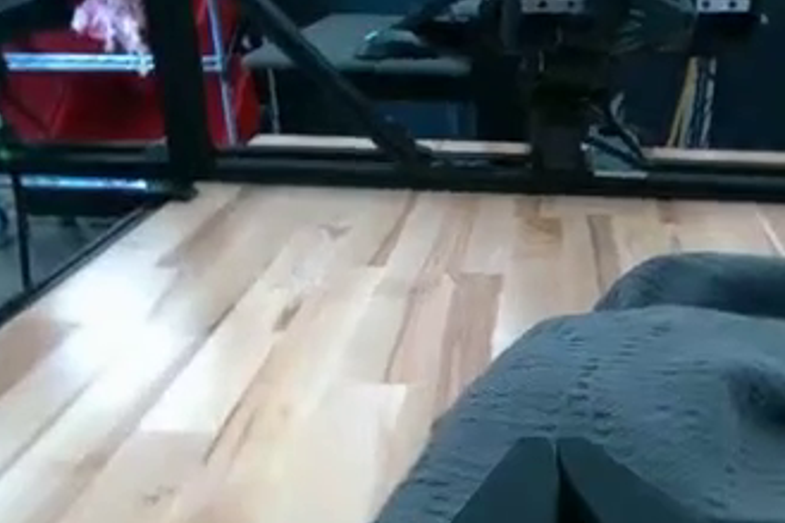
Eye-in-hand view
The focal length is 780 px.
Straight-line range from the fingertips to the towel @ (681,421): 17cm.
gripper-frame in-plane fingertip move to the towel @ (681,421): 6cm to the right, then 6cm down.
